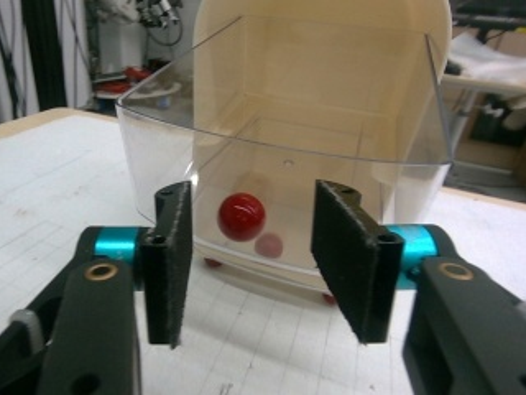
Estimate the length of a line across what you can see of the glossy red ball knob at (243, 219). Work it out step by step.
Actual size ≈ 1.6 cm
Edges: (226, 201), (257, 233)
Apparent size = √((257 − 226)² + (233 − 201)²) = 45 px
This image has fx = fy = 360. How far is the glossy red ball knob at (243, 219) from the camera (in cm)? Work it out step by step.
Distance = focal length × actual size / apparent size = 360 × 1.6 / 45 = 12.8 cm
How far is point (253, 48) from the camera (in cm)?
31.3
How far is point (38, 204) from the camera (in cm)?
34.6
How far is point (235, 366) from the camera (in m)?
0.207
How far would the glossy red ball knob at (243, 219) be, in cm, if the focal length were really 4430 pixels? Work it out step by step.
Distance = focal length × actual size / apparent size = 4430 × 1.6 / 45 = 157.5 cm
